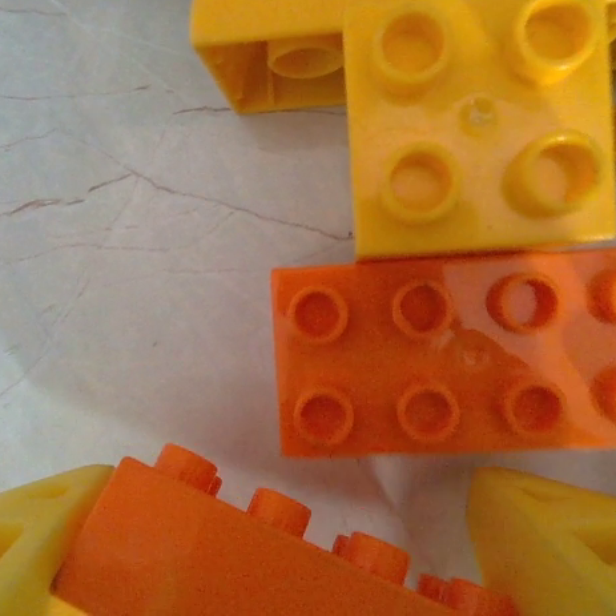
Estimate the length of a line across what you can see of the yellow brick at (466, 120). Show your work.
Physical size ≈ 3.1 cm
Endpoints: (350, 129), (610, 110)
Size in the image = √((610 − 350)² + (129 − 110)²) = 261 px
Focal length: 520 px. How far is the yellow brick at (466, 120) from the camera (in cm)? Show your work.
Distance = focal length × physical size ÷ size in the image = 520 × 3.1 ÷ 261 = 6.2 cm
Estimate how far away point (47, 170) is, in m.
0.108
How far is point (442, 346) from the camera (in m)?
0.081
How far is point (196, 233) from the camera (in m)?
0.106
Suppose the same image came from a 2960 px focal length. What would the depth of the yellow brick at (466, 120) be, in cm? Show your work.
Distance = focal length × physical size ÷ size in the image = 2960 × 3.1 ÷ 261 = 35.2 cm
